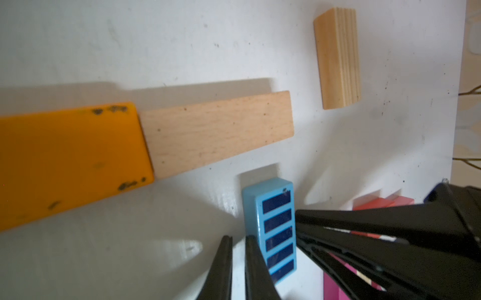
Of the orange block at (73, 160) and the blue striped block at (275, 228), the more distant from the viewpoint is the blue striped block.
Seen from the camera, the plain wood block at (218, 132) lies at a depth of 7.4 centimeters.
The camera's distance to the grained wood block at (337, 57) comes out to 11.0 centimeters.
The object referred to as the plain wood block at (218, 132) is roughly 7.2 centimeters long.
